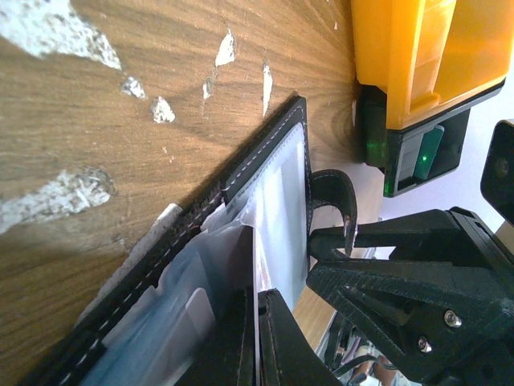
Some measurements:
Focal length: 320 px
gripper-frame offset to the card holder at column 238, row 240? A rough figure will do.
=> Travel 0 in to the left, 1 in up and 0 in forward.
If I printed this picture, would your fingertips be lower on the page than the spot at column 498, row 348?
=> No.
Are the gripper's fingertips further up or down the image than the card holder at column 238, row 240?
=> In the image, the gripper's fingertips appear further down.
